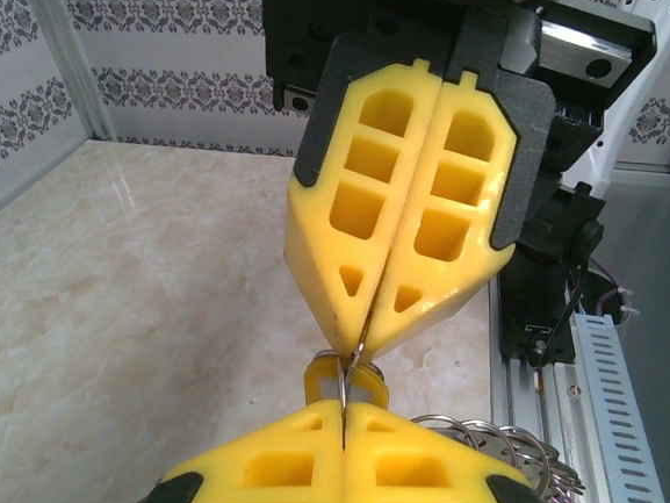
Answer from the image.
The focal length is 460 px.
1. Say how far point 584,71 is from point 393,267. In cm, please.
8.0
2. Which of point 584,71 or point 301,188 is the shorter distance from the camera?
point 301,188
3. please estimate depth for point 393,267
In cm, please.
9.5
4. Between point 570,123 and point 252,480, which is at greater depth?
point 570,123
